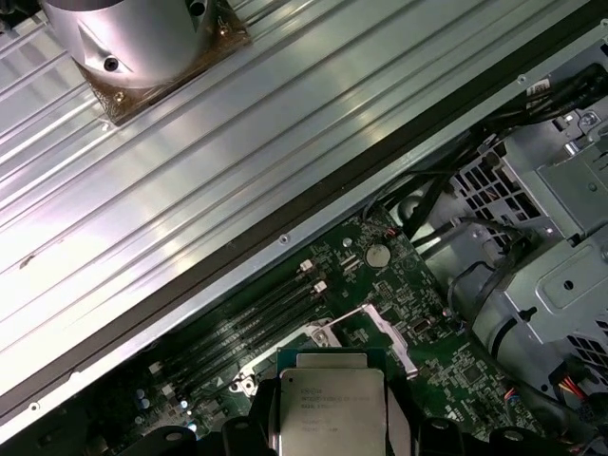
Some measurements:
The depth of the cpu @ (x=331, y=408) is 15 centimetres.
In this image, the depth of pixel (x=77, y=348) is roughly 17 centimetres.
The straight-line distance between pixel (x=297, y=170) and the cpu @ (x=331, y=408) is 25 centimetres.
The range from the camera to pixel (x=313, y=344) is 31 centimetres.
Pixel (x=313, y=344) and pixel (x=327, y=28) are 30 centimetres apart.
Measured point to point, pixel (x=326, y=171) and pixel (x=77, y=348) are 25 centimetres apart.
Pixel (x=356, y=307) appears at a camera distance of 32 centimetres.
The front-to-back separation from pixel (x=342, y=441) back to pixel (x=297, y=170) is 21 centimetres.
